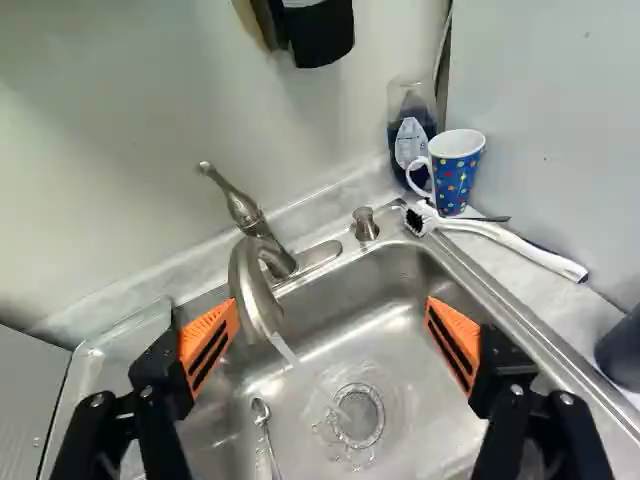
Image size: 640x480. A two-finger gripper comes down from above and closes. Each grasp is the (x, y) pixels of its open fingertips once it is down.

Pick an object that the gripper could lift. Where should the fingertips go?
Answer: [[351, 227], [379, 220]]

